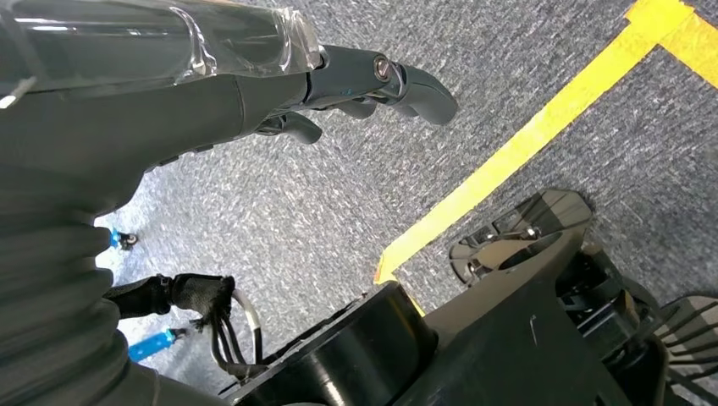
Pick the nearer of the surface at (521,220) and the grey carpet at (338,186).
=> The surface at (521,220)
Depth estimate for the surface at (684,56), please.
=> 44.5 cm
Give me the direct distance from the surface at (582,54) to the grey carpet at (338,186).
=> 44.3 cm
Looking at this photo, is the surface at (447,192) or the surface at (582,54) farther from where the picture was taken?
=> The surface at (447,192)
